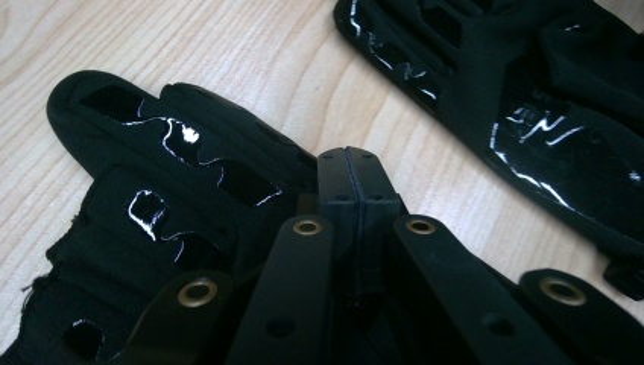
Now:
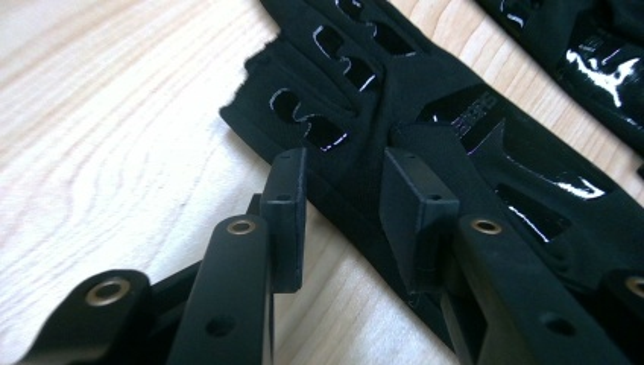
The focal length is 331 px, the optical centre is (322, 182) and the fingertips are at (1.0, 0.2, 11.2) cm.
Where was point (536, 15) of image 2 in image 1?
[452, 87]
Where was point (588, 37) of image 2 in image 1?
[520, 106]
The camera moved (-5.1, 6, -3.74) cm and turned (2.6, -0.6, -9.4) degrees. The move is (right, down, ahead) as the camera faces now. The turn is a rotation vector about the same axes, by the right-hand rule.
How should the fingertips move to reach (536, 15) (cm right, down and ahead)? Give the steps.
In image 1: (452, 87)
Lens distortion: small
With the camera's turn undone = (452, 87) rotated by (-2.6, 0.6, 9.4) degrees = (467, 125)
Parallax in y = 125 - 15 = 110 px
Pixels from centre = 125 - 182 = -57 px
Depth = (focal length * move down - pixels from centre * move ahead) / parallax = (331 * 6 - (-57) * (-3.74)) / 110 = (1986 - 213.18) / 110 = 1772.82 / 110 = 16.1 cm
Right of the camera: about 10.5 cm
Down from the camera: about -8.2 cm
Offset = (right, down, depth) - fingertips = (10.5, -8.2, 16.1) - (1.0, 0.2, 11.2) = (9.5, -8.4, 4.9) cm
Between the fingers? no
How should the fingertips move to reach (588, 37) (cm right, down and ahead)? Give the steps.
In image 1: (520, 106)
Lens distortion: small
With the camera's turn undone = (520, 106) rotated by (-2.6, 0.6, 9.4) degrees = (532, 155)
Parallax in y = 155 - 37 = 118 px
Pixels from centre = 155 - 182 = -27 px
Depth = (focal length * move down - pixels from centre * move ahead) / parallax = (331 * 6 - (-27) * (-3.74)) / 118 = (1986 - 100.98) / 118 = 1885.02 / 118 = 16.0 cm
Right of the camera: about 13.0 cm
Down from the camera: about -7.1 cm
Offset = (right, down, depth) - fingertips = (13.0, -7.1, 16.0) - (1.0, 0.2, 11.2) = (12.0, -7.3, 4.8) cm
Between the fingers? no
